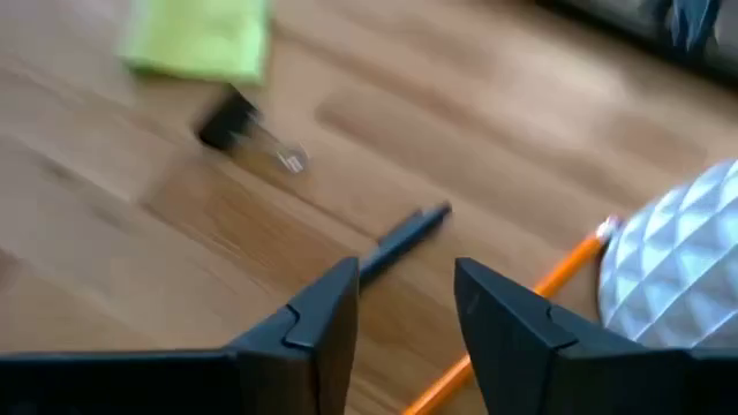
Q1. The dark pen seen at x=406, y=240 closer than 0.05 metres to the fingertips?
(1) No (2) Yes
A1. 1

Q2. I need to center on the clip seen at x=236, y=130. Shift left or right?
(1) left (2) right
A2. 1

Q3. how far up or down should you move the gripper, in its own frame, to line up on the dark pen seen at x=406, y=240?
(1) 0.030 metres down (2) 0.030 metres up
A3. 1

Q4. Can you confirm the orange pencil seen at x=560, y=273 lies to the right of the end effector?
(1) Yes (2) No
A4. 1

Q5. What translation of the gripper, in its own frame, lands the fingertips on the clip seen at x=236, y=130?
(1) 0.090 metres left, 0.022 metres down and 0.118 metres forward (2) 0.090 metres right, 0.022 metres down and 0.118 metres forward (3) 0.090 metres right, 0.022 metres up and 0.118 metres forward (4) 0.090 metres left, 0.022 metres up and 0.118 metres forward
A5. 4

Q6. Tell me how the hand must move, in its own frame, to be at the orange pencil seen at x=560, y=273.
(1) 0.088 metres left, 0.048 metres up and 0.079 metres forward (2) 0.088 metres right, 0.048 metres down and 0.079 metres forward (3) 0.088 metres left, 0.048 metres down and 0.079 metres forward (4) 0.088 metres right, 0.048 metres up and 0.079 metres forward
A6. 2

